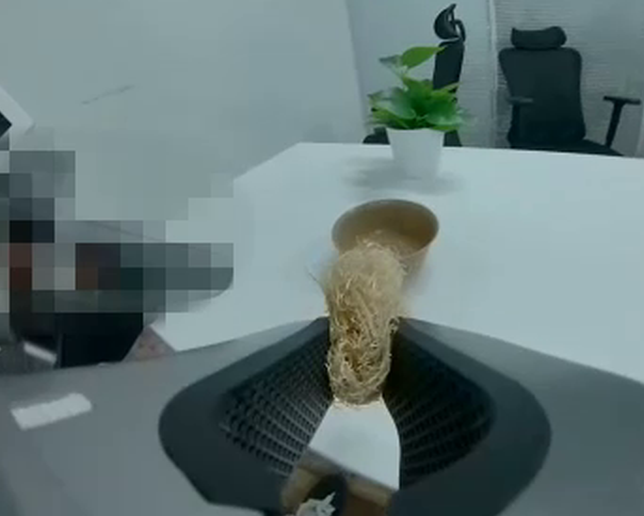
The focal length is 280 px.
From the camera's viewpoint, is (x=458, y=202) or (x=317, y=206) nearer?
(x=458, y=202)

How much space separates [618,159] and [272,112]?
1769mm

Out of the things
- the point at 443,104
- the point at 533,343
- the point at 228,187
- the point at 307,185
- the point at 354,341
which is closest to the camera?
the point at 354,341

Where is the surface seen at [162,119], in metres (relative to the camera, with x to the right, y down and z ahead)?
(-0.800, -0.624, 1.210)

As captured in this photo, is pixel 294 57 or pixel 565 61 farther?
pixel 294 57

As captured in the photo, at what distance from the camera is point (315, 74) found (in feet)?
5.87

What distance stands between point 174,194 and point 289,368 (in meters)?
1.54

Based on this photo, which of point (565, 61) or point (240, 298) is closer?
point (240, 298)

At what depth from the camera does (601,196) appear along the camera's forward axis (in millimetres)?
296

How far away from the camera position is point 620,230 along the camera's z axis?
0.24 m

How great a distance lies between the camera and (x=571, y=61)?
3.138 feet

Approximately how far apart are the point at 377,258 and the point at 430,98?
39.4 centimetres

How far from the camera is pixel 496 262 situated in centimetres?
27.8

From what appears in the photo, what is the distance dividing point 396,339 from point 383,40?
2.34 meters

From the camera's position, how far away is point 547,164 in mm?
402

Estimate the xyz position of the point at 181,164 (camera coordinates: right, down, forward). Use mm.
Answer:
(-737, -446, 1370)

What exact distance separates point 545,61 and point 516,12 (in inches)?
18.02

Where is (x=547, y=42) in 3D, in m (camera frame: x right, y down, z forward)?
(1.249, -1.141, 0.974)

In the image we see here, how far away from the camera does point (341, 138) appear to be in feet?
7.19

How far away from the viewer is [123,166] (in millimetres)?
1155

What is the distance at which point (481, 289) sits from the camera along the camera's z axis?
0.26 m

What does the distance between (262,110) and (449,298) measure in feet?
5.63

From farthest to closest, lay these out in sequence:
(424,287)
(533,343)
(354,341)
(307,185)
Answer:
(307,185), (424,287), (533,343), (354,341)
